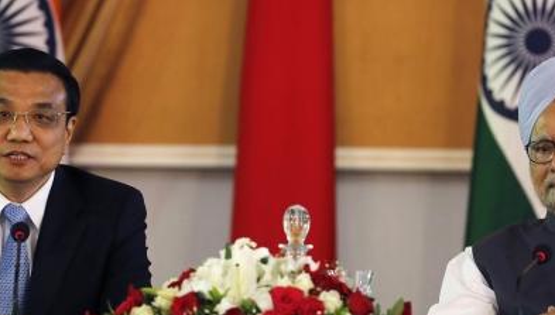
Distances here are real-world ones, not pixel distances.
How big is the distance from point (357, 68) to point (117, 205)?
12.1 ft

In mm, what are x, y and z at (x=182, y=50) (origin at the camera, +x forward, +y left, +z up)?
(12107, 323, 366)

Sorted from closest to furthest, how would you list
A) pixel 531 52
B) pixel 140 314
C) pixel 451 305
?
pixel 140 314, pixel 451 305, pixel 531 52

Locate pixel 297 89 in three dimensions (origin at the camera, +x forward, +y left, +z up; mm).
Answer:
(11733, -65, 224)

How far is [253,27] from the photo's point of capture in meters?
11.8

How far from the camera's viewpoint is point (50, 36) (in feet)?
36.7

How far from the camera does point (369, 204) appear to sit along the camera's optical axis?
12208 millimetres

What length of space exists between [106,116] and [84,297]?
393 cm

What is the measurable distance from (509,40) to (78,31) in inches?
60.1

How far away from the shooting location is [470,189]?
11444 mm

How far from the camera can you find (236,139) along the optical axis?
1204 centimetres

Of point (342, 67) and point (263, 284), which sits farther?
point (342, 67)

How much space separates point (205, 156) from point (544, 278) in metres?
4.07

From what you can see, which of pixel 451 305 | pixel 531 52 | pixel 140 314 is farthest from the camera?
pixel 531 52

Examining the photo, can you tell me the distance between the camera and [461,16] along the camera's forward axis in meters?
12.1

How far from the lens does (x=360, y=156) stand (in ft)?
39.5

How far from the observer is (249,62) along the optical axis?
11772 millimetres

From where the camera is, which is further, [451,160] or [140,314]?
[451,160]

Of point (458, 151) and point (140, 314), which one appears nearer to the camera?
point (140, 314)

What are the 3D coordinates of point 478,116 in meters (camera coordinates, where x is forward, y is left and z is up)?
(11.41, -0.65, 0.13)

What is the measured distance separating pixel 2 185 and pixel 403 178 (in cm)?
401

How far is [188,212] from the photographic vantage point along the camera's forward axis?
12229 millimetres

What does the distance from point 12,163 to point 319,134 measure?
3.67 metres
